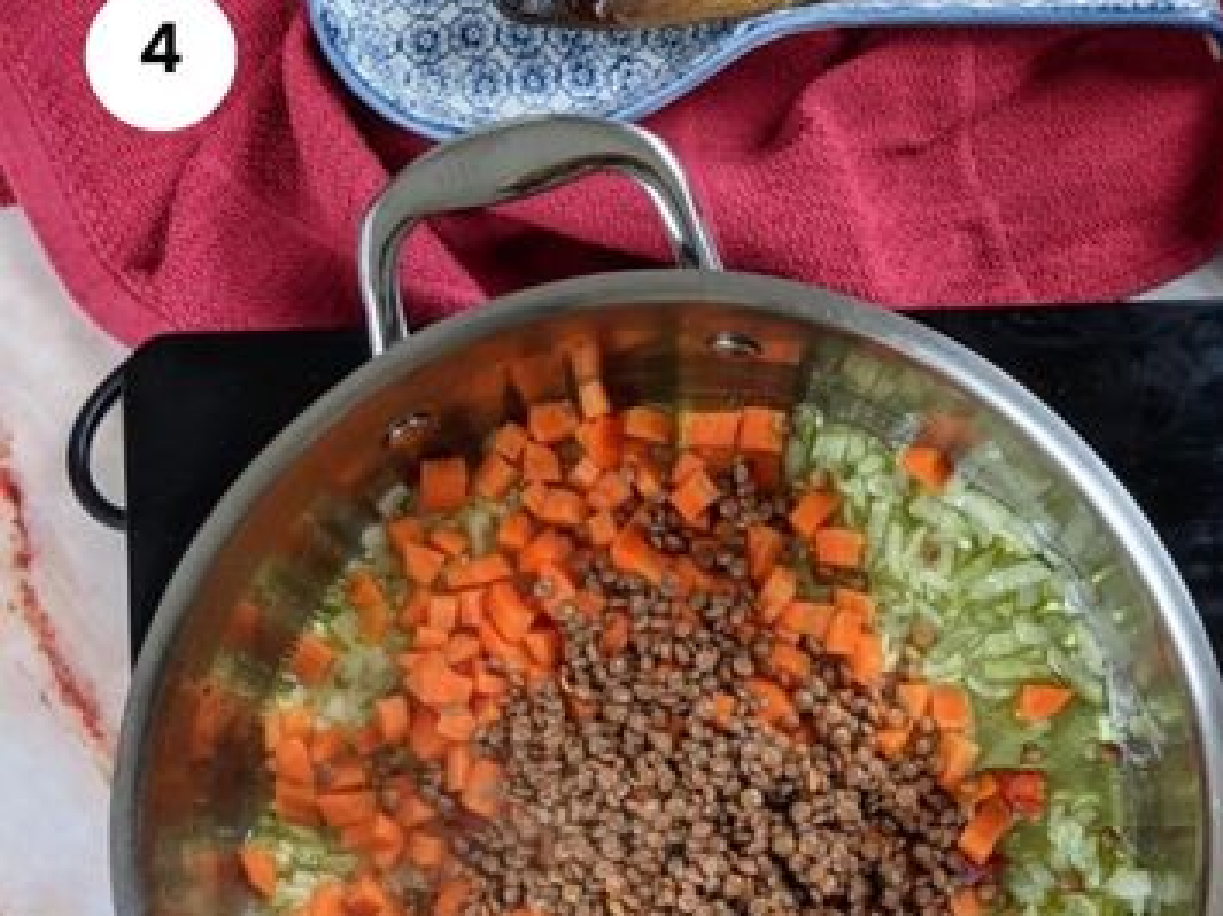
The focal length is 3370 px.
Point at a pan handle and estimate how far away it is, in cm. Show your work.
Position in the image: (508, 180)
Opposite edges: (360, 235), (673, 156)
Span in pixels = sqrt((673 - 360)^2 + (235 - 156)^2) = 323 px
Physical span: about 8.1 cm
Distance from the camera = focal length * physical span / span in pixels = 3370 * 8.1 / 323 = 84.5 cm
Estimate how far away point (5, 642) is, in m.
1.00
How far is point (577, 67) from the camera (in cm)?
94.8
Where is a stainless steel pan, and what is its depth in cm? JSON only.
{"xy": [218, 804], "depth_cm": 91.3}
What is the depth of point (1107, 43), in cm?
95.5
